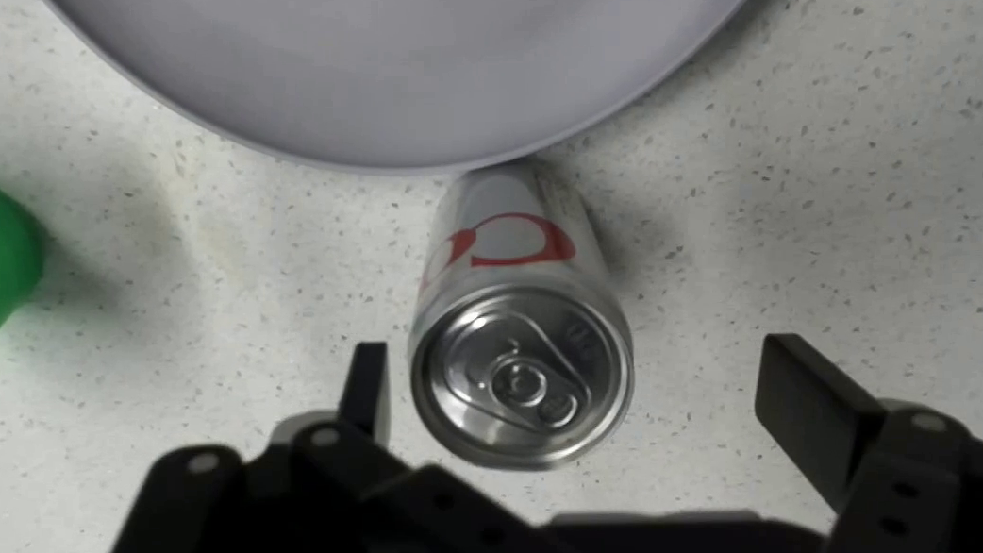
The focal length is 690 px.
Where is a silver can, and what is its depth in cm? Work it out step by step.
Pixel: (520, 334)
Edge pixels: (414, 318), (622, 313)
Apparent size = sqrt((622 - 414)^2 + (318 - 313)^2) = 208 px
True size: about 4.5 cm
Distance = focal length * true size / apparent size = 690 * 4.5 / 208 = 14.9 cm
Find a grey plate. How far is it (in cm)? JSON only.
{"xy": [369, 62], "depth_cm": 22.3}
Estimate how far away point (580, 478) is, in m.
0.30
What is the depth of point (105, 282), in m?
0.27
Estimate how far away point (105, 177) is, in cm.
25.0
